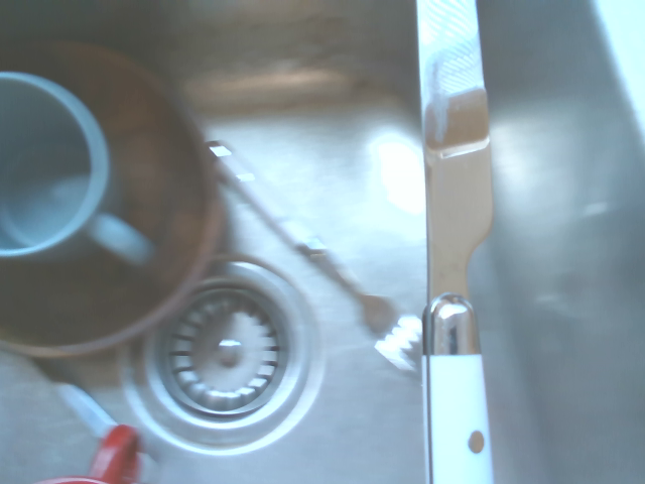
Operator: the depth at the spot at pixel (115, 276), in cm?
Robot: 37.1 centimeters
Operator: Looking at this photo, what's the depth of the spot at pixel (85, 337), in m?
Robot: 0.350 meters
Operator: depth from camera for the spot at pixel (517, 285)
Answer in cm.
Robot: 34.5 centimeters
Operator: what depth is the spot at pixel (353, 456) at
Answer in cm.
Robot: 36.6 centimeters
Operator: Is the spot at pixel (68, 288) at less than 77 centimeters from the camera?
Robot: yes
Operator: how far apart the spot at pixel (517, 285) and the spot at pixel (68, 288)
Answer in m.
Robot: 0.263 meters
